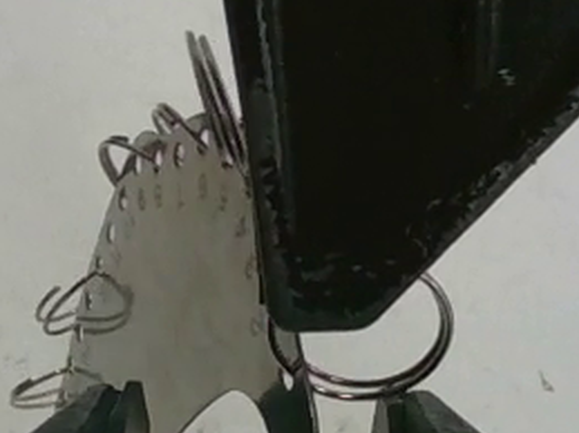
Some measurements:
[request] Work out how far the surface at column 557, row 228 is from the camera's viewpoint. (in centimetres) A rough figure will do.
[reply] Looks like 55 centimetres.
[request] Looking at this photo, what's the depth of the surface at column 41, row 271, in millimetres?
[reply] About 368 millimetres from the camera.
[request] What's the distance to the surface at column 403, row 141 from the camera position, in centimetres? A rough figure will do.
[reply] Somewhere near 10 centimetres.
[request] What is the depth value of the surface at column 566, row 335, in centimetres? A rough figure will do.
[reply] The camera is 50 centimetres from the surface at column 566, row 335.
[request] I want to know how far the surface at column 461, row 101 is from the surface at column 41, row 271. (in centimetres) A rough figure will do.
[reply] Just about 29 centimetres.
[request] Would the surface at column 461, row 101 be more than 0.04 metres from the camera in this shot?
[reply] yes
